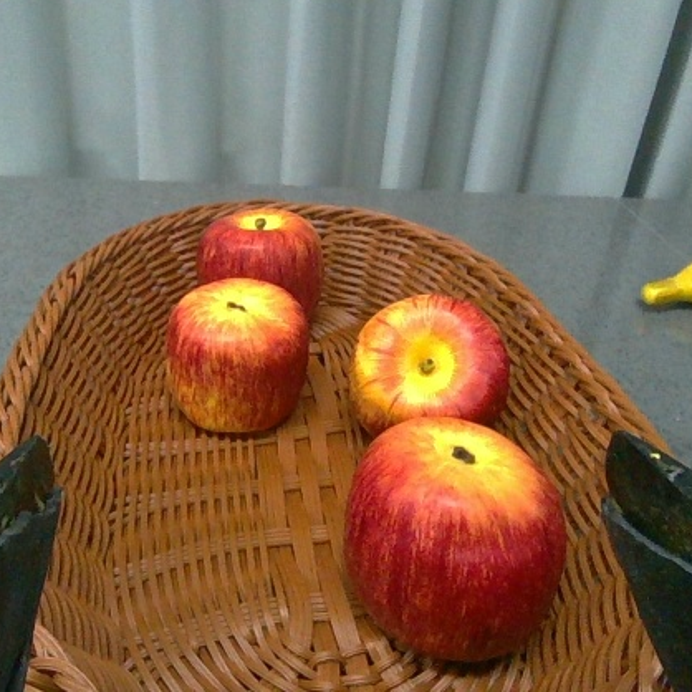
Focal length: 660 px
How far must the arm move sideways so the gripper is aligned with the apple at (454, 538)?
4.7 centimetres right

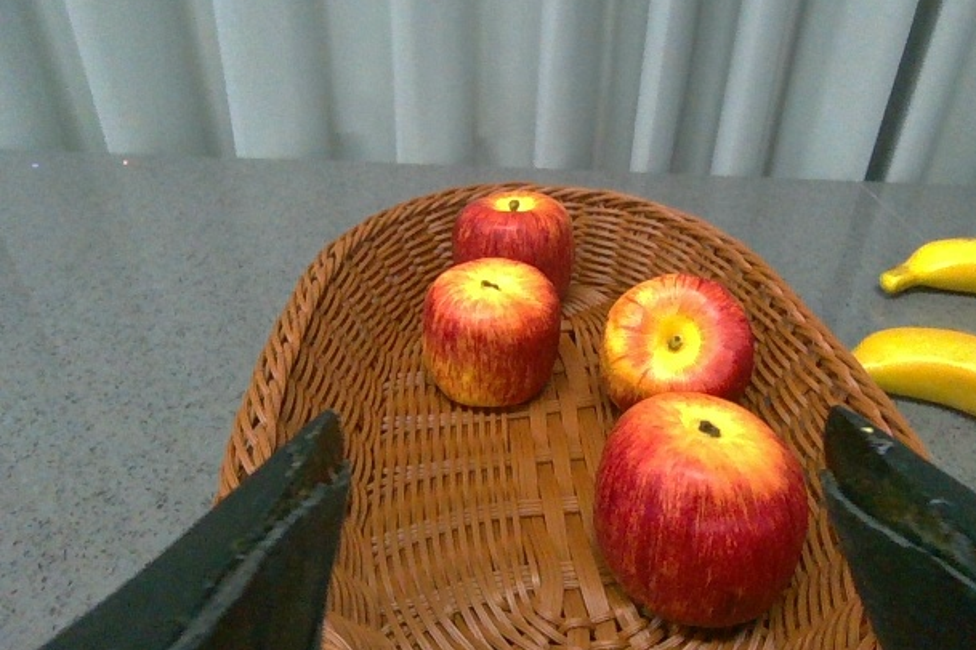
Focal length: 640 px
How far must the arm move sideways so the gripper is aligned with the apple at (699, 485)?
4.7 centimetres right

